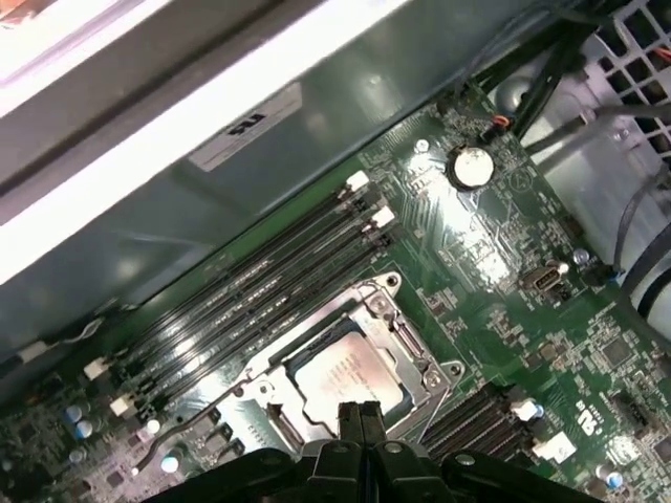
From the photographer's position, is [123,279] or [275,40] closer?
[275,40]

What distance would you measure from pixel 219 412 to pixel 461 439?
0.12 metres

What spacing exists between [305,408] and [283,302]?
5.3 centimetres

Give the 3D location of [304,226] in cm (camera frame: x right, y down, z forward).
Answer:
(-1.5, -1.5, 20.6)

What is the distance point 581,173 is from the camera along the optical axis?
230mm

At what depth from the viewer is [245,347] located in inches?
8.12

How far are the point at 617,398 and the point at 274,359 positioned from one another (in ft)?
0.59

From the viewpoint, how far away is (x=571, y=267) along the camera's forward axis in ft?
0.71

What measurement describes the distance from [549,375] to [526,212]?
0.282ft

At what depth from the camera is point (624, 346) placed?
216 millimetres

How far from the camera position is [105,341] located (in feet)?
0.67

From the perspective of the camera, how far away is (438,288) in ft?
0.70

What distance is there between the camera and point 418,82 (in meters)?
0.17

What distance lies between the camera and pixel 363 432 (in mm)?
127

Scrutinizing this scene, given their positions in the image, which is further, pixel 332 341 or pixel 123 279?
pixel 332 341

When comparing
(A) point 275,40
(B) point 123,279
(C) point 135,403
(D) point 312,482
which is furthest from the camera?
(C) point 135,403

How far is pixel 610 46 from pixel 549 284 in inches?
4.95

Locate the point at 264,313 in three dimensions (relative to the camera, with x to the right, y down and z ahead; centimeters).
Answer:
(-3.5, 2.8, 20.7)

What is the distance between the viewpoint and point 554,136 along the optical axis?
0.23 m

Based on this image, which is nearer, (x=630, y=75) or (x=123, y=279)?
(x=123, y=279)

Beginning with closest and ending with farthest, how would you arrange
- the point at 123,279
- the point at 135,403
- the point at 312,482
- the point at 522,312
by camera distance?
the point at 312,482
the point at 123,279
the point at 135,403
the point at 522,312

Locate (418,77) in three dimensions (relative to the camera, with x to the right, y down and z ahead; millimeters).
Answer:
(34, -72, 165)

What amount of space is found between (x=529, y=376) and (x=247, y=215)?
16.4 centimetres
